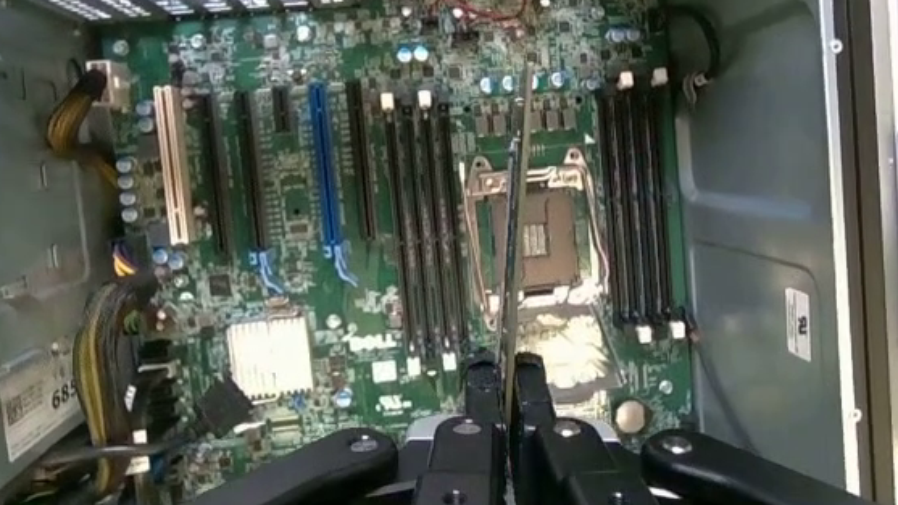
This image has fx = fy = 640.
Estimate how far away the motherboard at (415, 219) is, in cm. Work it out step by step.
True size ~ 31.3 cm
Edges: (129, 254), (676, 188)
Apparent size = sqrt((676 - 129)**2 + (254 - 188)**2) = 551 px
Distance = focal length * true size / apparent size = 640 * 31.3 / 551 = 36.4 cm
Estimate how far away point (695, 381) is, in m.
0.383
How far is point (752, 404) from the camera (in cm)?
32.4
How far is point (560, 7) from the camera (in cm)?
37.2
